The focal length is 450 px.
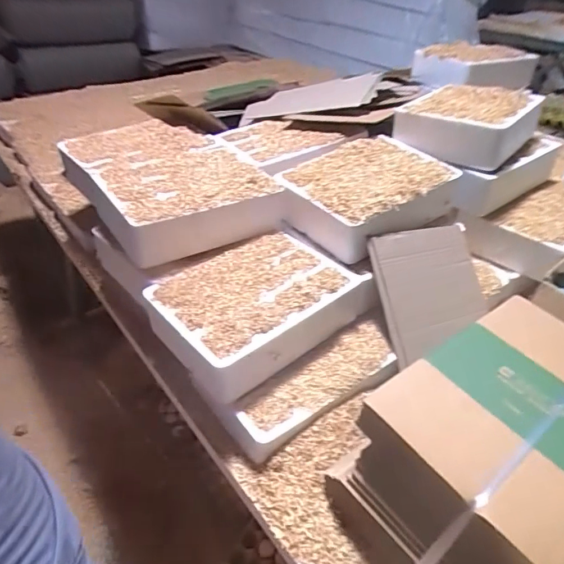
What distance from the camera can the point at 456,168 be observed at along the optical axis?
2.402 feet

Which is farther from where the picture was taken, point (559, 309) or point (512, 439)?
point (559, 309)

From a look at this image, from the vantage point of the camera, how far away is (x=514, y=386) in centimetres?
44.1

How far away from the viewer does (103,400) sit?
1.56m

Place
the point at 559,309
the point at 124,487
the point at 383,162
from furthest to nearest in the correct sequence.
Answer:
1. the point at 124,487
2. the point at 383,162
3. the point at 559,309

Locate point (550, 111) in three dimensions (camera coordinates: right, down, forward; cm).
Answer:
(121.4, -77.1, 202.8)

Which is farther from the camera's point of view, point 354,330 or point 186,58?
point 186,58

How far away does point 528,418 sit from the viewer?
1.362 ft

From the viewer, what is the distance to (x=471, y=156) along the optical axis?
0.75 meters

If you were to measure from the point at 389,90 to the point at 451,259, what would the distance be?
21.01 inches

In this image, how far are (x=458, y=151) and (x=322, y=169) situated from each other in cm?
23.1

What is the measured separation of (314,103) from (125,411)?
1.15m

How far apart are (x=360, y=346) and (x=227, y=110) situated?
0.80 m

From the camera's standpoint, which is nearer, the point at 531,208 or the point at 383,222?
the point at 383,222

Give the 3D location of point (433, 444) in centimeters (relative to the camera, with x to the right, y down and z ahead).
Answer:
(12.8, 13.7, 37.8)

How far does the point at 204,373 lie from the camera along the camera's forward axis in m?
0.53

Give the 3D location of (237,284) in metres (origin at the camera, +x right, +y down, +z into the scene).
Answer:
(-0.061, 0.003, 0.616)

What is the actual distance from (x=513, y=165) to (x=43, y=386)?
5.327 feet

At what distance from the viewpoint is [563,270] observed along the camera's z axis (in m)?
0.69

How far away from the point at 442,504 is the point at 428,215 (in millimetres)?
442

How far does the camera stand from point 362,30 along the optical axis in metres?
2.35

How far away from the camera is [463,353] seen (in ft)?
1.57

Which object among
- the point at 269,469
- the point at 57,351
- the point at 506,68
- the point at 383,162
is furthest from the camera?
the point at 57,351
